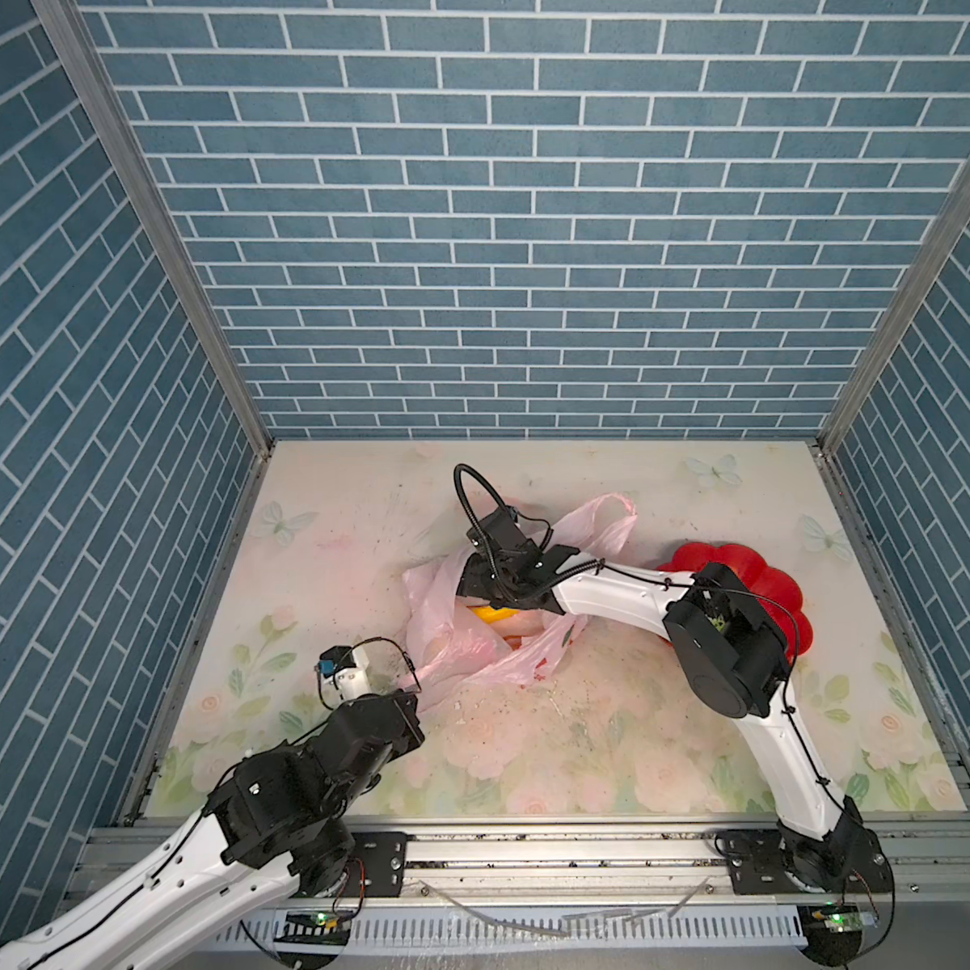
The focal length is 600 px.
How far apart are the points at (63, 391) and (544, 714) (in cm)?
75.9
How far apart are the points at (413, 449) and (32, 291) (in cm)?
65.5
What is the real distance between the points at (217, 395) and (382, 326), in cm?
34.4
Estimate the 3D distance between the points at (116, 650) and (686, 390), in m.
1.043
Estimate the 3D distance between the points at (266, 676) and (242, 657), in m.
0.057
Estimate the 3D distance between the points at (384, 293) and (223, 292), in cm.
27.1
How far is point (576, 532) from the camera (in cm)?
90.6
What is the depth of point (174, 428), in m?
0.968
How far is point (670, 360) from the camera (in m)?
1.122
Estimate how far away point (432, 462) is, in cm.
120.8
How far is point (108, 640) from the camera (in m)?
0.809
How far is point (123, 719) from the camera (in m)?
0.836
